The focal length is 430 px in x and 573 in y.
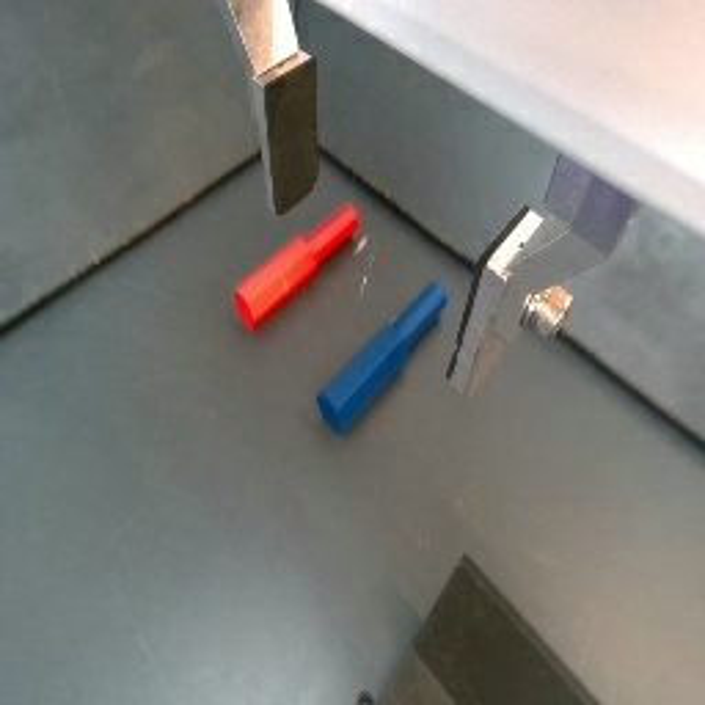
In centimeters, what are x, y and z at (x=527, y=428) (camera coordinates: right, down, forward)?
(10.6, 3.2, 24.9)

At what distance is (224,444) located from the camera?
0.241 metres

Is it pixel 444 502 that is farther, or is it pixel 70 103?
pixel 70 103

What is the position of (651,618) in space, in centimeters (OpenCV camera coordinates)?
(14.5, 9.3, 20.1)

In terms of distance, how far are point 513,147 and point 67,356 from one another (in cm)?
30.8

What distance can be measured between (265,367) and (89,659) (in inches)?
5.46

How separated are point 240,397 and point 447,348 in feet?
0.428

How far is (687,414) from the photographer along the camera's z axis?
243 mm

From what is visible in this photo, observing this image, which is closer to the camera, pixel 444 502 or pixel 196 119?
pixel 444 502

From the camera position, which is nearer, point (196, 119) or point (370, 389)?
point (370, 389)

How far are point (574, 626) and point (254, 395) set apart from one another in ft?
0.614

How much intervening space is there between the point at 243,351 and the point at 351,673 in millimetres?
151

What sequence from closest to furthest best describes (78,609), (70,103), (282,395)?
1. (78,609)
2. (282,395)
3. (70,103)

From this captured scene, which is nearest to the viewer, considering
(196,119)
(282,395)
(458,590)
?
(458,590)

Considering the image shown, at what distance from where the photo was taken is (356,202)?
34.3 cm

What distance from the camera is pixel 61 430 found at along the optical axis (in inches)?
9.55

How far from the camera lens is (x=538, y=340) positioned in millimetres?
279

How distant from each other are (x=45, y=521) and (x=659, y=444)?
335 mm

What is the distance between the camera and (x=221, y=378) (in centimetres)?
26.2

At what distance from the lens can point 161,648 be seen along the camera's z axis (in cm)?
19.2

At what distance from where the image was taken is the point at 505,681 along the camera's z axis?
0.167 metres

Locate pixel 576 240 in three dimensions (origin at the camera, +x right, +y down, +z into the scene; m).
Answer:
(0.050, -0.019, 0.092)

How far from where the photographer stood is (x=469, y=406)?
25.5 centimetres
